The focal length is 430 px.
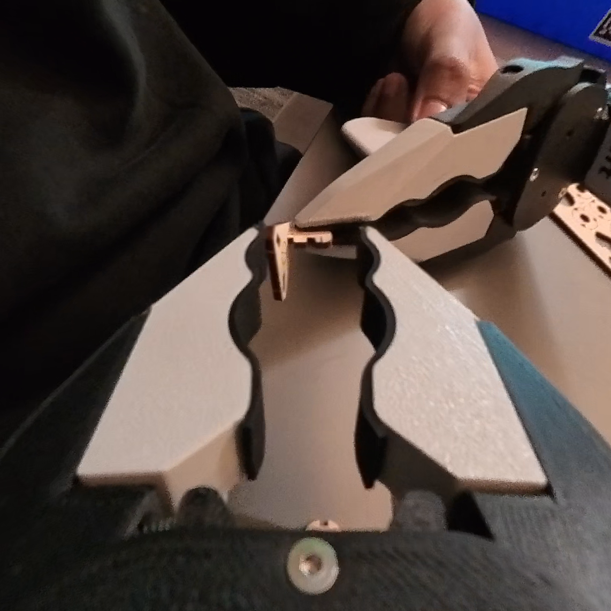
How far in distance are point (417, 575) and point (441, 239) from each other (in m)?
0.15

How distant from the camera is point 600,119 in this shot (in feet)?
0.62

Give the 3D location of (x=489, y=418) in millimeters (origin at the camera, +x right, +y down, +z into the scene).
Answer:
(31, 18, 73)

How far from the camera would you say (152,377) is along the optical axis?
0.08 meters

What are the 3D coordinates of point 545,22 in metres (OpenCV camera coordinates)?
(0.237, -0.280, 0.392)

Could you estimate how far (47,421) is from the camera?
0.243 feet

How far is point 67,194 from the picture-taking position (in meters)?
0.15

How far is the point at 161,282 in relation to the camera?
0.19 m

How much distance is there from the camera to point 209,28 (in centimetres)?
26.1

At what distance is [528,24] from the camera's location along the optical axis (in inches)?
15.68

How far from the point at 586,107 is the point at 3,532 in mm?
230

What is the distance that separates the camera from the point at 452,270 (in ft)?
0.76

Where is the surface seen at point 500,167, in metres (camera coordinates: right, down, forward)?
(0.083, -0.060, 0.176)

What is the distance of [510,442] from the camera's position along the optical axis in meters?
0.07
